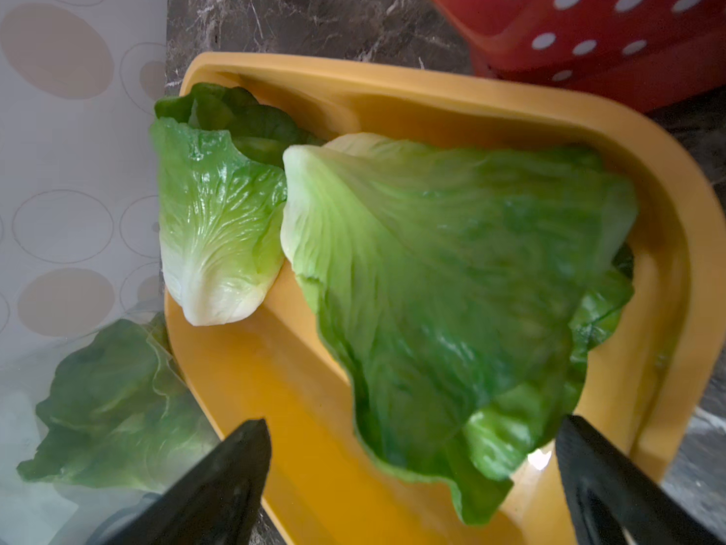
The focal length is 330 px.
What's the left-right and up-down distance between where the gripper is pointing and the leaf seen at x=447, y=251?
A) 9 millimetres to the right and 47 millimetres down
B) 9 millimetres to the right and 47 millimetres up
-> B) 9 millimetres to the right and 47 millimetres up
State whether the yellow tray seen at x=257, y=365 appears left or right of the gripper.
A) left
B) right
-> A) left
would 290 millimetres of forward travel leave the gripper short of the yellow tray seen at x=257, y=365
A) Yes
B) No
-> B) No
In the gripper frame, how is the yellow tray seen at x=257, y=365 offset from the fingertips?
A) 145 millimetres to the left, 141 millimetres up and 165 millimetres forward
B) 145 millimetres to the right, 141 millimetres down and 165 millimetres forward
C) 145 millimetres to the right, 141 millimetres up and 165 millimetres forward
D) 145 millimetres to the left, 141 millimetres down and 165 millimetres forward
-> D) 145 millimetres to the left, 141 millimetres down and 165 millimetres forward
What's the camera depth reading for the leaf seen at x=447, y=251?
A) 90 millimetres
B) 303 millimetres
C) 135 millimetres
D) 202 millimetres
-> A) 90 millimetres
